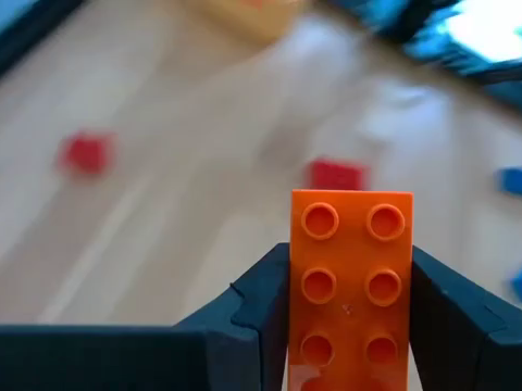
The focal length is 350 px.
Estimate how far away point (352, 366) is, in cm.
8.7
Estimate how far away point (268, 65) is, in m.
0.447
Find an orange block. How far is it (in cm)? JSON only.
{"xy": [349, 224], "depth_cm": 8.9}
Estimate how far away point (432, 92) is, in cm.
54.1
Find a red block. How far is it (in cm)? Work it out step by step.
Pixel: (335, 175)
Endpoints: (310, 173), (364, 176)
Size in pixels = sqrt((364 - 310)^2 + (176 - 173)^2) = 54 px
Real size ≈ 6.5 cm
Depth = focal length * real size / size in pixels = 350 * 6.5 / 54 = 42.1 cm
